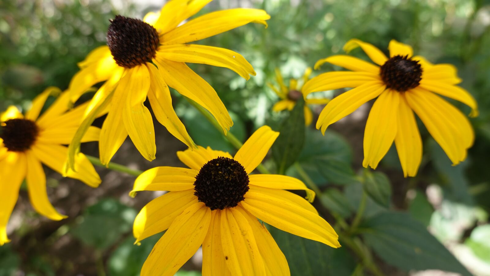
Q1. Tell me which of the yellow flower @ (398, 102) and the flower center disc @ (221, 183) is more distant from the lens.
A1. The yellow flower.

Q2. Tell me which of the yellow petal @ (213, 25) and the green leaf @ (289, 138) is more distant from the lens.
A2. The green leaf.

